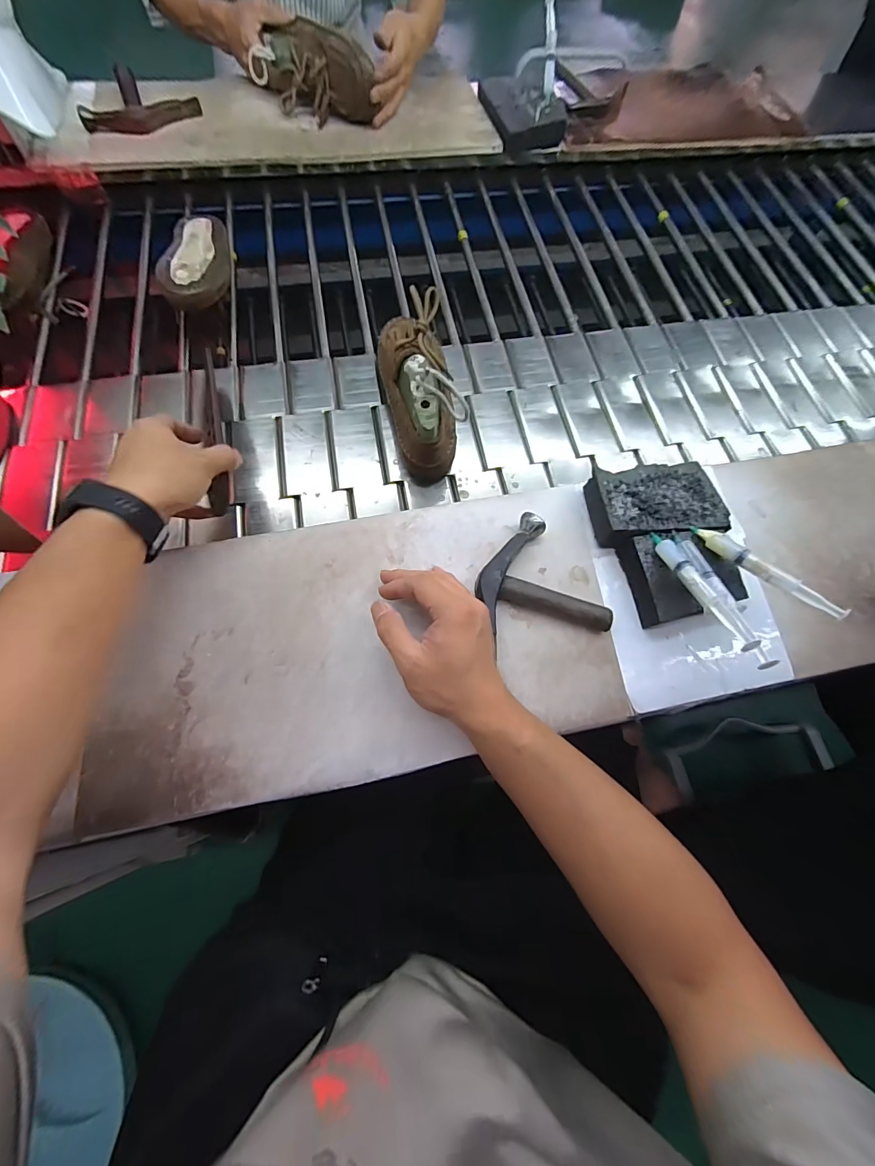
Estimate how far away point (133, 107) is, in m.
0.691
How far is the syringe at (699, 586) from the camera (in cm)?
38.1
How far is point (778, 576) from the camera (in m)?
0.386
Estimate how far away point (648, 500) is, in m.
0.440
